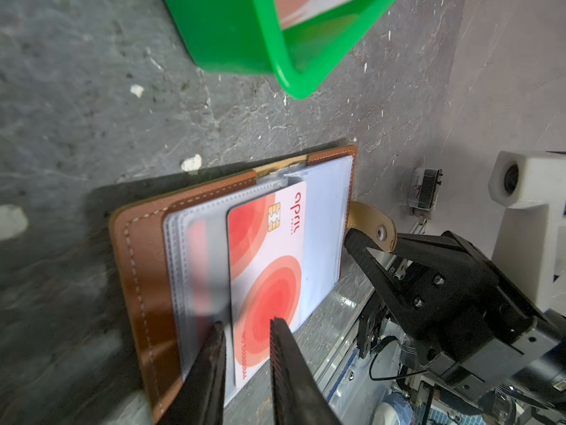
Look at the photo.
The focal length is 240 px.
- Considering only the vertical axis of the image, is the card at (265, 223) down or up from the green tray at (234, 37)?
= down
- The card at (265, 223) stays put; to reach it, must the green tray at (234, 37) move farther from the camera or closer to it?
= farther
